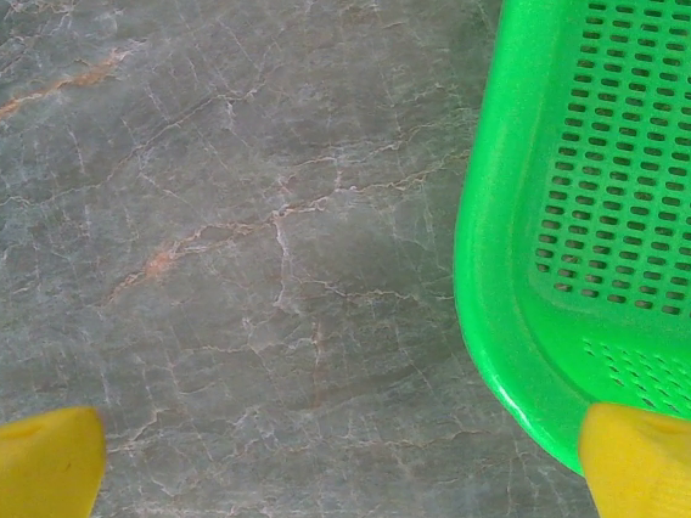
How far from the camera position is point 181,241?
0.751 ft

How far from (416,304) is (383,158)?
7.0 centimetres

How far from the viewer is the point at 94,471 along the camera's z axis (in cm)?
9.1

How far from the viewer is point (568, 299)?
21.2cm

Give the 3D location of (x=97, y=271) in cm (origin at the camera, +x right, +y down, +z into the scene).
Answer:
(-12.2, 0.6, 23.2)

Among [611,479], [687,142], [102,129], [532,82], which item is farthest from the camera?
[102,129]

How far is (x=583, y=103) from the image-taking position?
0.683ft

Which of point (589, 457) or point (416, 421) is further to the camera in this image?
point (416, 421)

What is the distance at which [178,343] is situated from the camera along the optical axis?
0.754ft

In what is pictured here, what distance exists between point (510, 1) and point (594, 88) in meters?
0.109

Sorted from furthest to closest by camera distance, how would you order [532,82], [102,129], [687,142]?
[102,129] > [687,142] > [532,82]

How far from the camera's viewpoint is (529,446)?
0.219 m

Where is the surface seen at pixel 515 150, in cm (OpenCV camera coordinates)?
(4.4, -2.8, 12.3)

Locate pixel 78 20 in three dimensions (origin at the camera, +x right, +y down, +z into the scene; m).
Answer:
(-0.134, -0.119, 0.231)

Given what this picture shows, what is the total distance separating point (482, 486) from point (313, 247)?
5.33 inches

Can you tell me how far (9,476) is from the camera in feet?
0.225

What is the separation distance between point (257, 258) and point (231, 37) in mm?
108

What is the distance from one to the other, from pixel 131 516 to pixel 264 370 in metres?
0.099

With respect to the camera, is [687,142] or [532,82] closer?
[532,82]

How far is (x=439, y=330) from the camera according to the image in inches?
8.69

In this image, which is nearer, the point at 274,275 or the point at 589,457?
the point at 589,457

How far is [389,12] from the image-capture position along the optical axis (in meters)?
0.220

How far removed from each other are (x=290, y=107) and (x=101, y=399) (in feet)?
0.558
